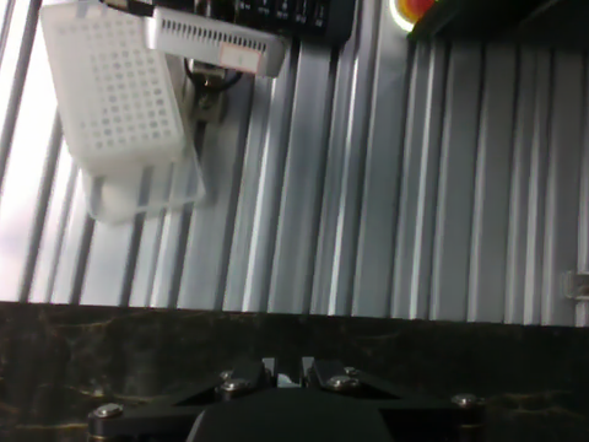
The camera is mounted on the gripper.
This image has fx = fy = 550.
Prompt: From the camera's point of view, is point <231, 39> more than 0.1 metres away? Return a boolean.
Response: true

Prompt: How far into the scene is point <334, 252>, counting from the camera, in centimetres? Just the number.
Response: 51.8

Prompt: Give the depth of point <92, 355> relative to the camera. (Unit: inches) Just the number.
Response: 18.2

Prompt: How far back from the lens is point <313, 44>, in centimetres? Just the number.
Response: 54.3

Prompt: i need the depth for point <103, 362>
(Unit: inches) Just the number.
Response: 18.2

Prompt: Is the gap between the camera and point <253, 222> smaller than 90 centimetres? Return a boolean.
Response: true

